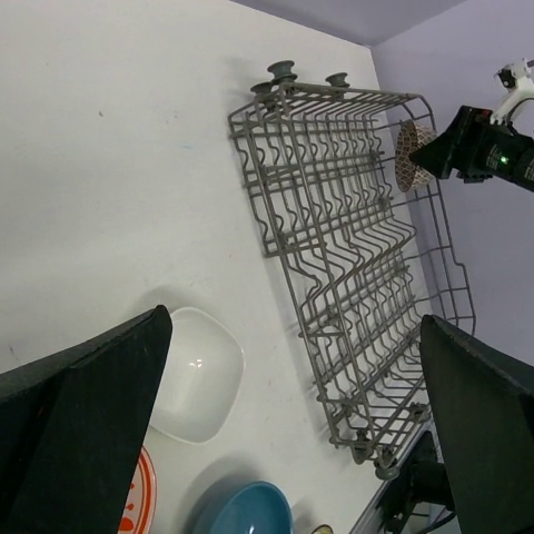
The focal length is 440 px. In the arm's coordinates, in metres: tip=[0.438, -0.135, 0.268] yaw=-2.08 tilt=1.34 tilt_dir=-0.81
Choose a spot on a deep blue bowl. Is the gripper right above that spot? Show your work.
Deep blue bowl: pixel (240, 512)
Where the gripper would land: (17, 361)
Error right in the picture: about 0.220 m
Error up in the picture: about -0.127 m
Picture right, in the arm's axes = (cos(yaw), sin(yaw)) = (cos(-2.08), sin(-2.08)) = (-0.487, -0.873)
Picture up, in the arm's axes = (-sin(yaw), cos(yaw)) = (0.873, -0.487)
Move = error right * picture right + error up * picture up = 0.220 * (-0.487, -0.873) + (-0.127) * (0.873, -0.487) = (-0.218, -0.130) m
Target = tip + move = (0.438, -0.135) + (-0.218, -0.130) = (0.220, -0.265) m
Distance to move = sqrt((-0.218)^2 + (-0.130)^2) = 0.254 m
Lined up (within 0.02 m)? 0.254 >= 0.02, so no
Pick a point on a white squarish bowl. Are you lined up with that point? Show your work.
White squarish bowl: pixel (196, 373)
Where the gripper would land: (17, 361)
Error right in the picture: about 0.148 m
Error up in the picture: about 0.002 m
Picture right, in the arm's axes = (cos(yaw), sin(yaw)) = (cos(-2.08), sin(-2.08)) = (-0.487, -0.873)
Picture up, in the arm's axes = (-sin(yaw), cos(yaw)) = (0.873, -0.487)
Move = error right * picture right + error up * picture up = 0.148 * (-0.487, -0.873) + 0.002 * (0.873, -0.487) = (-0.070, -0.130) m
Target = tip + move = (0.438, -0.135) + (-0.070, -0.130) = (0.368, -0.265) m
Distance to move = sqrt((-0.070)^2 + (-0.130)^2) = 0.148 m
Lined up (within 0.02 m)? 0.148 >= 0.02, so no
